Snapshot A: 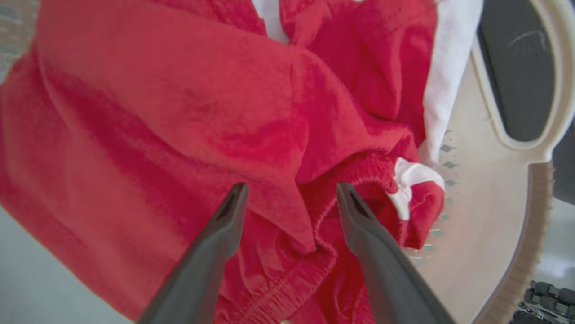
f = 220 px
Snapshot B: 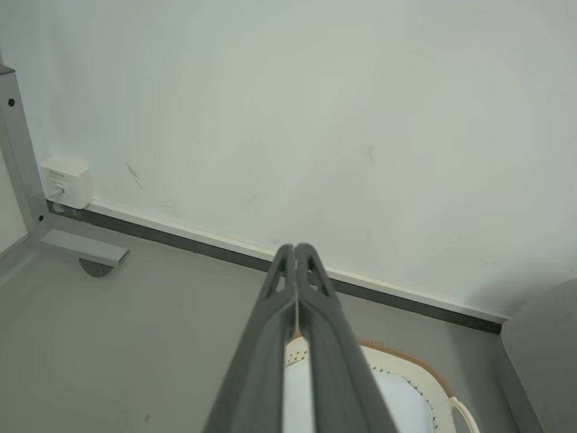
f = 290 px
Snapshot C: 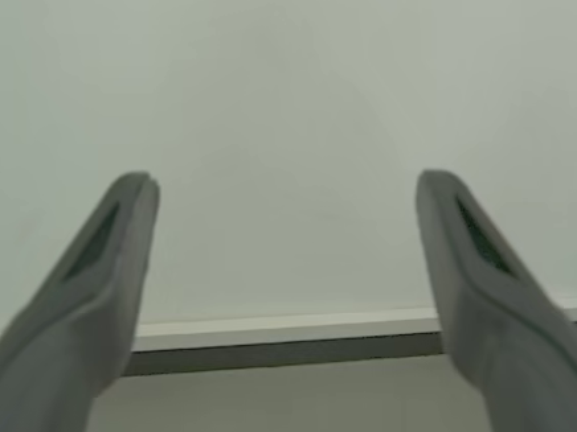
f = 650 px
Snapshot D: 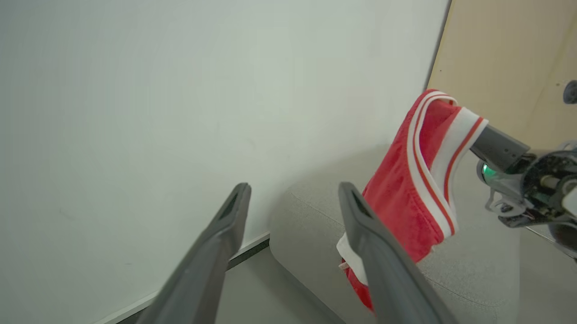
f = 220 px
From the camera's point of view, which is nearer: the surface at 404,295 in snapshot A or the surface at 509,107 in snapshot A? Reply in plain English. Of the surface at 509,107 in snapshot A and the surface at 404,295 in snapshot A, the one nearer the lens is the surface at 404,295 in snapshot A.
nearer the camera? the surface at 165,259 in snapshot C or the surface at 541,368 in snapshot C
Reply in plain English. Comparing the surface at 165,259 in snapshot C and the surface at 541,368 in snapshot C, the smaller distance from the camera belongs to the surface at 541,368 in snapshot C.
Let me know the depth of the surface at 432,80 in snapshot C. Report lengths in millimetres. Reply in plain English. The surface at 432,80 in snapshot C has a depth from the camera of 548 mm.
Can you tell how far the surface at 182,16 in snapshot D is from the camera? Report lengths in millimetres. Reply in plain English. The depth at the surface at 182,16 in snapshot D is 412 mm.
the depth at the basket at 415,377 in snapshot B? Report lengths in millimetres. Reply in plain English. Along the camera's viewing axis, the basket at 415,377 in snapshot B is 485 mm out.
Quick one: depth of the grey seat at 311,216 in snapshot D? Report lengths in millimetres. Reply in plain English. The grey seat at 311,216 in snapshot D has a depth from the camera of 564 mm.
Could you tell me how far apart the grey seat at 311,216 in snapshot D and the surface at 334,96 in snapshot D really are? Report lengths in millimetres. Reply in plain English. Measured point to point, the grey seat at 311,216 in snapshot D and the surface at 334,96 in snapshot D are 487 mm apart.
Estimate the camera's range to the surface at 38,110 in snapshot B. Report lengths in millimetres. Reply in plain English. In camera coordinates, the surface at 38,110 in snapshot B has a depth of 596 mm.
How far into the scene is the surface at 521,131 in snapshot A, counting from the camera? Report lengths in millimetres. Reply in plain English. The surface at 521,131 in snapshot A has a depth from the camera of 284 mm.
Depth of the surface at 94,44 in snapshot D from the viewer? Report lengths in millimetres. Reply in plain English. Relative to the camera, the surface at 94,44 in snapshot D sits at a depth of 339 mm.
